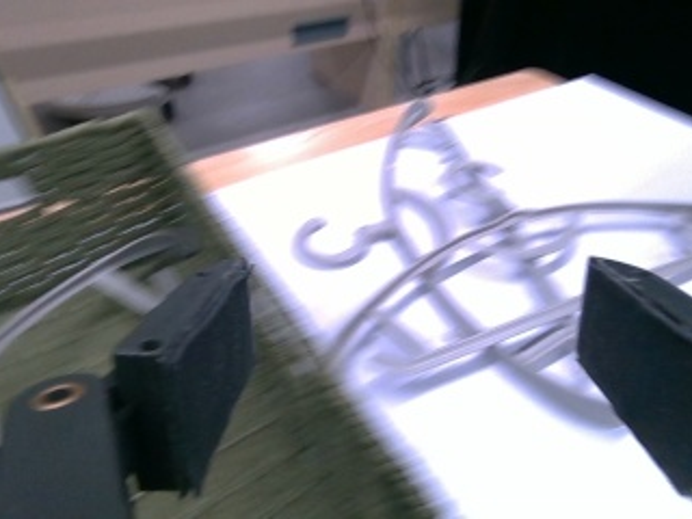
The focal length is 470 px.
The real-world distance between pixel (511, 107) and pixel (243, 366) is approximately 23.8 in.
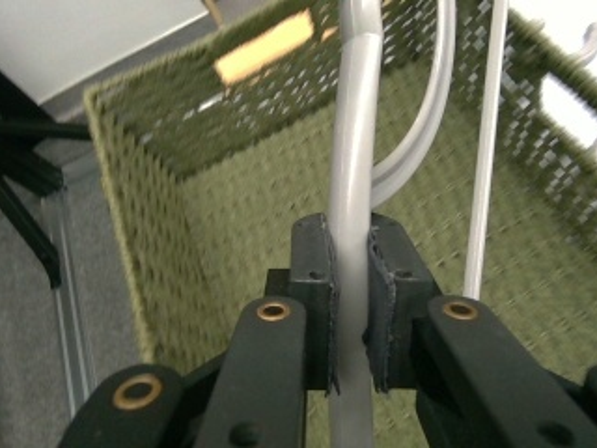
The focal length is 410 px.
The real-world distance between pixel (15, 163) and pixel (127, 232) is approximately 45.2 in.
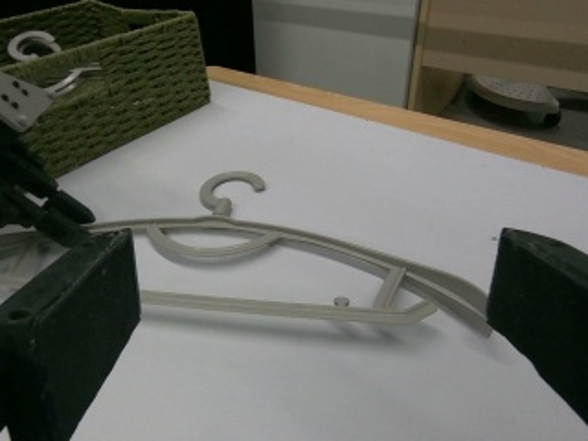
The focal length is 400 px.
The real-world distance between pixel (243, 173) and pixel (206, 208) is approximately 2.5 in.
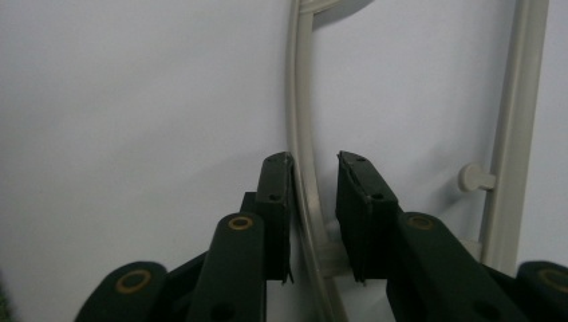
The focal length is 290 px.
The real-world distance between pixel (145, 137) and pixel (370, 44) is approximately 4.1 in.
